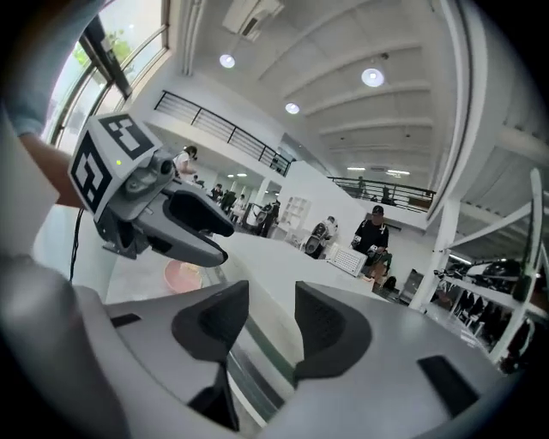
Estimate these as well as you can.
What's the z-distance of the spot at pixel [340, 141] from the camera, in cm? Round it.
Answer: 518 cm from the camera.
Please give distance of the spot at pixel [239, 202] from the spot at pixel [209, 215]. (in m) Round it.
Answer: 5.53 m
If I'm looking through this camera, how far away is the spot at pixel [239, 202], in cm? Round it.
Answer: It's roughly 550 cm from the lens.
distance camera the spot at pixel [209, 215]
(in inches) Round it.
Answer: Roughly 7 in.
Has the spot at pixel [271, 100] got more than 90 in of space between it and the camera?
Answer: Yes.
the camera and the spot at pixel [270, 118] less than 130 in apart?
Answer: No.
